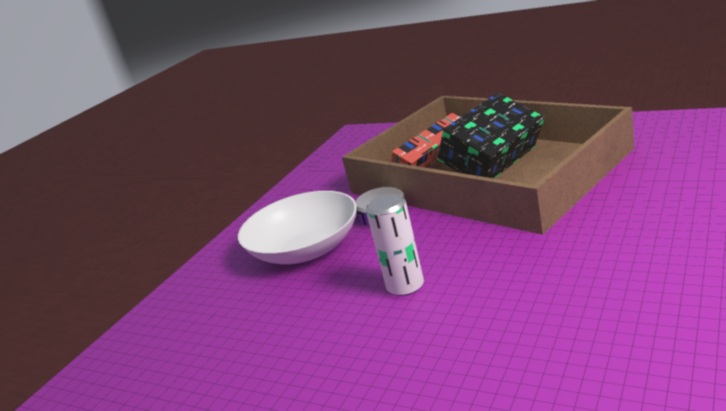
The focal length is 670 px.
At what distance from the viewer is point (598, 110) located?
1143 mm

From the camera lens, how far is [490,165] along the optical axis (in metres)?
1.109

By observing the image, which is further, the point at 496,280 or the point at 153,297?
the point at 153,297

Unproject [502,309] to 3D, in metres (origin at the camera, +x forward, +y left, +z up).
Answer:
(0.837, -0.175, -0.130)

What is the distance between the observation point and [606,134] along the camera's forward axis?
41.66 inches

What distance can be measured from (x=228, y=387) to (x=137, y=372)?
0.154 meters

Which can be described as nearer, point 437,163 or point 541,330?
point 541,330

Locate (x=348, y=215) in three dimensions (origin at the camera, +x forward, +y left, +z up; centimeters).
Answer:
(110.2, 2.3, -1.6)

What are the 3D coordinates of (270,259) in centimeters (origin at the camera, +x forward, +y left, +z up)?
(101.6, 13.9, -8.2)

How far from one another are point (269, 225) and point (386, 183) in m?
0.214

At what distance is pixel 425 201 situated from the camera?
3.647ft

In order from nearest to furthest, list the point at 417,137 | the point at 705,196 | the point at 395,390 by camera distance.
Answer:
the point at 395,390, the point at 705,196, the point at 417,137

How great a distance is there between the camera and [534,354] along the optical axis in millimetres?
753

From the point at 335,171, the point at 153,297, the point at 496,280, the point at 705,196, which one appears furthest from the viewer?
the point at 335,171

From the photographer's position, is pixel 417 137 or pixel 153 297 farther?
pixel 417 137

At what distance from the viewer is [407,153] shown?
4.012 feet

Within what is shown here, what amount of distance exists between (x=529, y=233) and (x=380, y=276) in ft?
0.743

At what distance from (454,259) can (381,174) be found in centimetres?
25.4

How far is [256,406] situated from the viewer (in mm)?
784

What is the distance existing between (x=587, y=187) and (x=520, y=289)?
0.268m

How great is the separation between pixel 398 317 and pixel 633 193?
0.421m

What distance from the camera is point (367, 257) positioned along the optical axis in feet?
3.367

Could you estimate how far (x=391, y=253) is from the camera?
879mm
